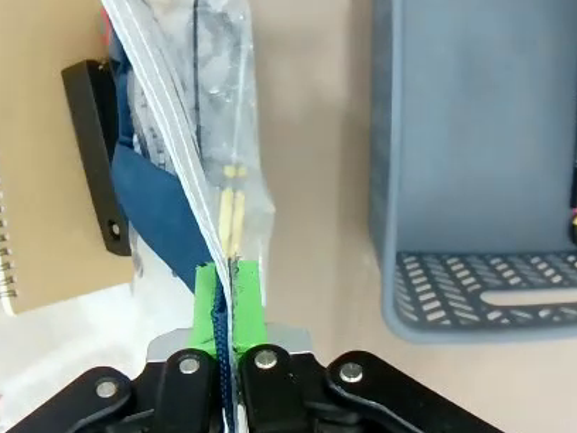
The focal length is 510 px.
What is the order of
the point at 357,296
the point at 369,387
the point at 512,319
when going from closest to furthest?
the point at 369,387
the point at 512,319
the point at 357,296

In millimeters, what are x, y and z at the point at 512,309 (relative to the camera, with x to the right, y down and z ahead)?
(130, 55, 275)

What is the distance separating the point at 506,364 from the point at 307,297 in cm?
18.2

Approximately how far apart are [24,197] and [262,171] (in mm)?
162

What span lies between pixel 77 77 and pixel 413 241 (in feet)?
0.84

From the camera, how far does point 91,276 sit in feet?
0.98

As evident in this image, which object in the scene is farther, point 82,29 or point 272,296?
point 272,296

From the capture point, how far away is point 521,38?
33.7 centimetres

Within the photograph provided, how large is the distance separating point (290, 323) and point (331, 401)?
29.1cm

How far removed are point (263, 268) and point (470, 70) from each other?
207 millimetres

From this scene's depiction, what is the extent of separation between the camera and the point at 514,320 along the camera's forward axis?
26.2cm

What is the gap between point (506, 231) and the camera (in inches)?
14.52

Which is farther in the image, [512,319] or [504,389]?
[504,389]

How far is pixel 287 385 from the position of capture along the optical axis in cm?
9.5

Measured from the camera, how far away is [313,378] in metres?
0.10

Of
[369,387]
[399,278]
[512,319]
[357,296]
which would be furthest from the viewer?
[357,296]

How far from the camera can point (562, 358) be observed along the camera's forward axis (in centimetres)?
39.4

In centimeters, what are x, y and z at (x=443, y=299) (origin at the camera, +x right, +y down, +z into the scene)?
(9.1, 4.9, 29.1)

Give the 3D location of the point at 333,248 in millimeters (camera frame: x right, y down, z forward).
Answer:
(33, 23, 372)

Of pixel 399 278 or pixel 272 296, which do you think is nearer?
pixel 399 278

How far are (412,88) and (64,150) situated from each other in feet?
0.77

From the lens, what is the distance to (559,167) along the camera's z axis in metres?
0.36

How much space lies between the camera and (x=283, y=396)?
0.302ft
